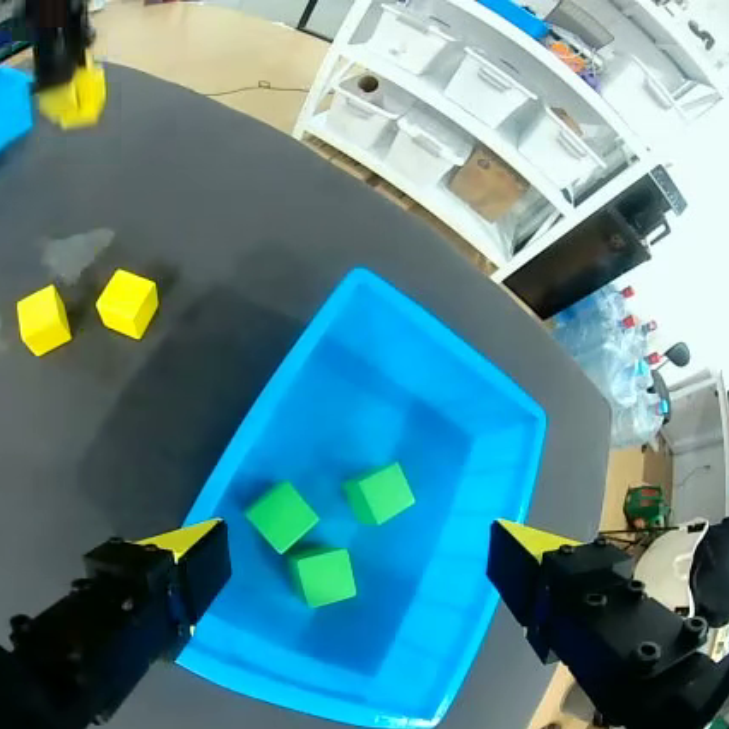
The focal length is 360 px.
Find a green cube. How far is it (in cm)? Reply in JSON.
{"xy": [283, 517], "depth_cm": 18.4}
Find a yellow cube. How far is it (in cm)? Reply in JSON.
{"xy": [127, 303], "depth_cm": 17.6}
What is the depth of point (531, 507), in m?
0.307
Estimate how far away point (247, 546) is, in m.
0.194
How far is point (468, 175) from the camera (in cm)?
124.1
